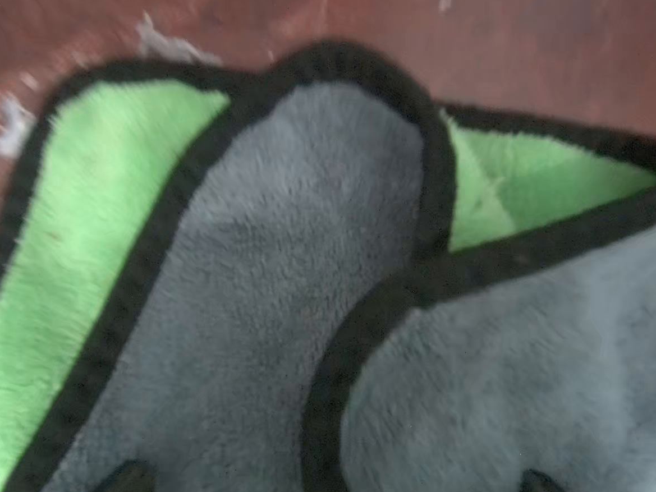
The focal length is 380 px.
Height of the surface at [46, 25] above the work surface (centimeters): 0
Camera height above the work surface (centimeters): 11
